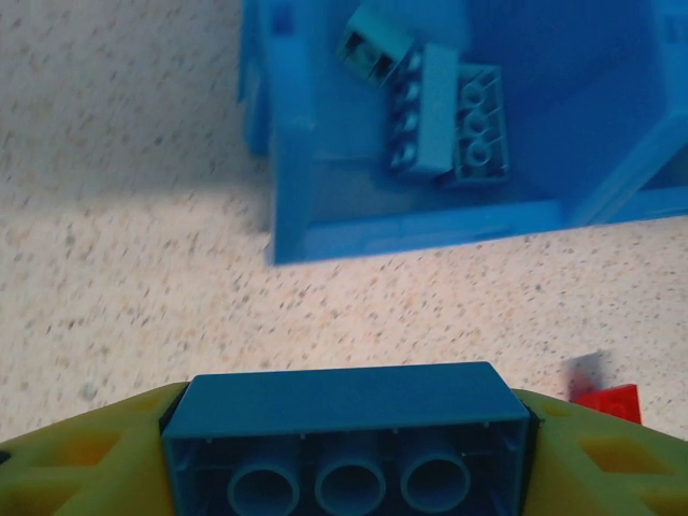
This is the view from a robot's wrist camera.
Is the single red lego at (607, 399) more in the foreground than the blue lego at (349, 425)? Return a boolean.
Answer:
False
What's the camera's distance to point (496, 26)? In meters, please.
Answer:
0.227
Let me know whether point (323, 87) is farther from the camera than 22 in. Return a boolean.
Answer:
False
